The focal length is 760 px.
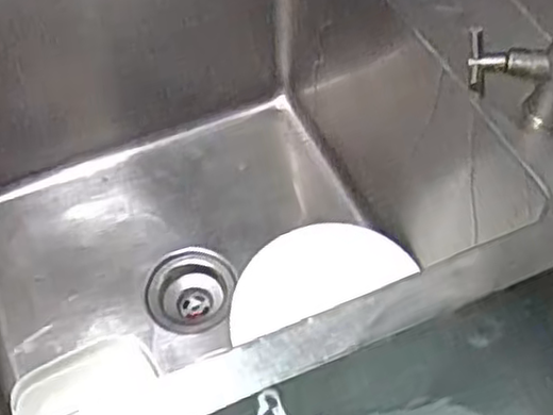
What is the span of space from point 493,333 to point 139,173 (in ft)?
2.00

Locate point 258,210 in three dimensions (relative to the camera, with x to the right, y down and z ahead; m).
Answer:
(-0.023, 0.003, 0.983)

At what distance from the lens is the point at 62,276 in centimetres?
95.6

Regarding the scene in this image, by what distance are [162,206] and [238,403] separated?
1.730ft

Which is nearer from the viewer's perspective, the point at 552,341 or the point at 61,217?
the point at 552,341

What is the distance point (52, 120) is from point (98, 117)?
64mm

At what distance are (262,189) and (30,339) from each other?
1.136ft

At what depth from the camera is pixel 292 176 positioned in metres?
1.02

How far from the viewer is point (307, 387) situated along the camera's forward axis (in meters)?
0.52

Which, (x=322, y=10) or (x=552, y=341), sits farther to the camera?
(x=322, y=10)

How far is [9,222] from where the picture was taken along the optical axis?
99.9cm

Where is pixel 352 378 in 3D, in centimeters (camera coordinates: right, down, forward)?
(5.2, 11.6, 52.1)

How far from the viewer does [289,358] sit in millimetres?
523

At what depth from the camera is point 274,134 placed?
104.8 centimetres

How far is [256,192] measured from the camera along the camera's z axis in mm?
1002

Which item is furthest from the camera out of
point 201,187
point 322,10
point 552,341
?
point 201,187

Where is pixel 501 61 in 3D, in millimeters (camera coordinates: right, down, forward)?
(174, -113, 596)

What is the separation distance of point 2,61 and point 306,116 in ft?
1.39

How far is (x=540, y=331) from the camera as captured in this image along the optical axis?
53.2 cm

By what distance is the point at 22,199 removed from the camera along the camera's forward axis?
100.6 cm

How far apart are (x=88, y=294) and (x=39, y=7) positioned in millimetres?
348

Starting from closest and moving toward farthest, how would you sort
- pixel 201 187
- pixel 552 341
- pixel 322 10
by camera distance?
pixel 552 341 → pixel 322 10 → pixel 201 187
